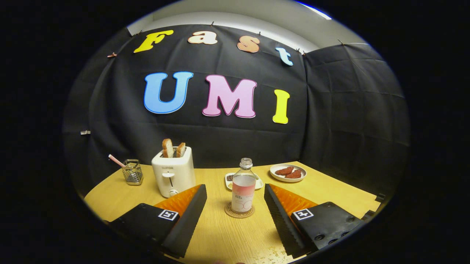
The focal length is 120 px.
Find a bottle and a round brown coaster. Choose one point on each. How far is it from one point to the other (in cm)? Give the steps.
Bottle: at (243, 180), depth: about 25.7 cm
Round brown coaster: at (239, 215), depth: about 26.3 cm
Offset across the image: about 13.7 cm
Depth offset = 26.3 - 25.7 = 0.6 cm
Straight-line distance = sqrt(offset across the image^2 + depth offset^2) = sqrt(13.7^2 + 0.6^2) = 13.7 cm
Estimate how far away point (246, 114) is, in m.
0.75
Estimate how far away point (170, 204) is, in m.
0.09
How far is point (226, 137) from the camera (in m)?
0.72
